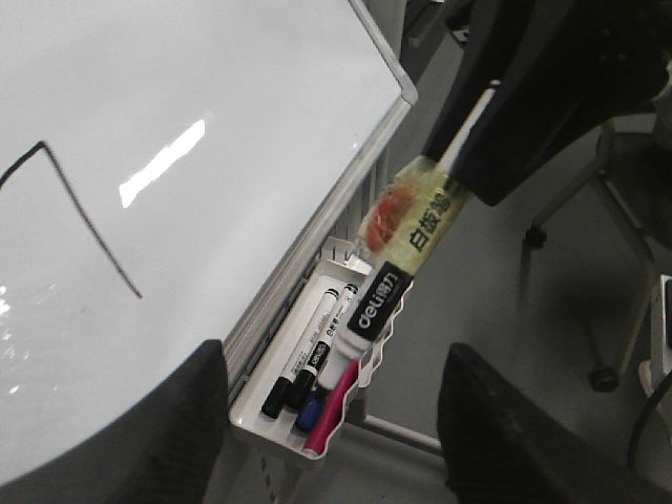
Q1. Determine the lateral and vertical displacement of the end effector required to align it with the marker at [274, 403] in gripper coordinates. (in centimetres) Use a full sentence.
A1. The alignment correction needed for the marker at [274, 403] in the gripper's own frame is 4.9 cm left and 22.3 cm down.

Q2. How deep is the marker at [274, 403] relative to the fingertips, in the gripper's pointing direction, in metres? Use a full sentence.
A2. The approach depth from the fingertips to the marker at [274, 403] is about 0.269 m.

